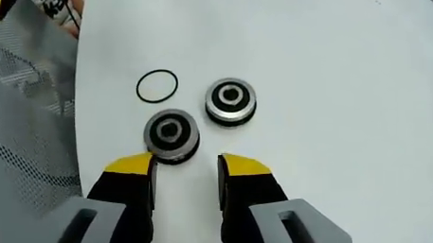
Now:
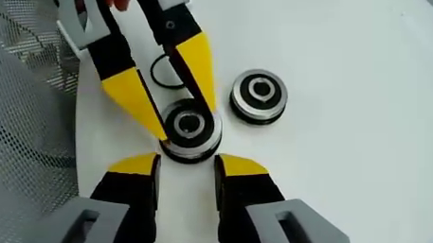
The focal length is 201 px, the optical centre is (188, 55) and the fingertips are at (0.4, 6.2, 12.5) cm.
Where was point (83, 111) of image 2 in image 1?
[81, 122]
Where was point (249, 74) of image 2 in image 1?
[219, 83]
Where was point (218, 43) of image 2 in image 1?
[194, 57]
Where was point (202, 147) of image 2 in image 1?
[182, 149]
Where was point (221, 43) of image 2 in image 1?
[196, 57]
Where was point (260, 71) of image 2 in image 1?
[229, 79]
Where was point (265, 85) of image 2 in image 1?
[234, 91]
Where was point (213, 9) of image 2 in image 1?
[188, 24]
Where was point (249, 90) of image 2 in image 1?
[219, 97]
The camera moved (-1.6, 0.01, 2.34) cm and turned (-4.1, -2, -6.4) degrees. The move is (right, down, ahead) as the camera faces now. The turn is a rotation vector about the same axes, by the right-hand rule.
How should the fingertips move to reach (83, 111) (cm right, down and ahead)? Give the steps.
Match in image 1: (81, 122)
Lens distortion: too large to triangulate
Estimated depth: about 15.2 cm
Right of the camera: about -9.0 cm
Down from the camera: about 4.8 cm
From the fingertips = (right, down, depth) - fingertips = (-9.0, 4.8, 15.2) - (0.4, 6.2, 12.5) = (-9.4, -1.4, 2.7) cm
Between the fingers? no
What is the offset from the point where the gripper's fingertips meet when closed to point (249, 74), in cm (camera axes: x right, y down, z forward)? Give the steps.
Match in image 1: (219, 83)
Lens distortion: too large to triangulate
Estimated depth: about 14.6 cm
Right of the camera: about 4.6 cm
Down from the camera: about 1.4 cm
From the fingertips = (right, down, depth) - fingertips = (4.6, 1.4, 14.6) - (0.4, 6.2, 12.5) = (4.2, -4.8, 2.1) cm
Between the fingers? no
